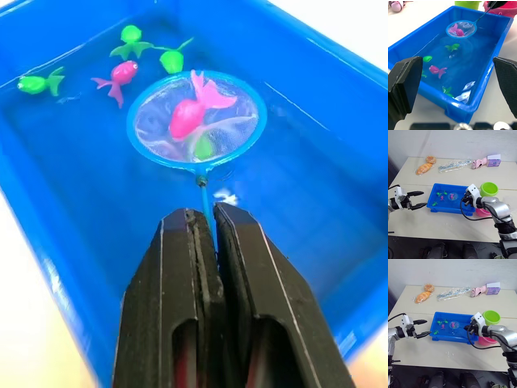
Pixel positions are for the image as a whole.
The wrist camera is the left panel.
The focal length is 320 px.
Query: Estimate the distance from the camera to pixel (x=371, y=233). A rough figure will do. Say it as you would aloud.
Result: eighteen centimetres
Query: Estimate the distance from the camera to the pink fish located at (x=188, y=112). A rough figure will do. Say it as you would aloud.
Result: eighteen centimetres
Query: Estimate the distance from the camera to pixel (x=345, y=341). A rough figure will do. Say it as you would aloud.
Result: eleven centimetres
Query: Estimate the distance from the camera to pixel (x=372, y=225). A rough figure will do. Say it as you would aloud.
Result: nineteen centimetres
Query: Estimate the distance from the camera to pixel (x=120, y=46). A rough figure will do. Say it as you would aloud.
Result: twenty-eight centimetres
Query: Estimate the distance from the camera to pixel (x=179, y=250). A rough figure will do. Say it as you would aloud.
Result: seven centimetres
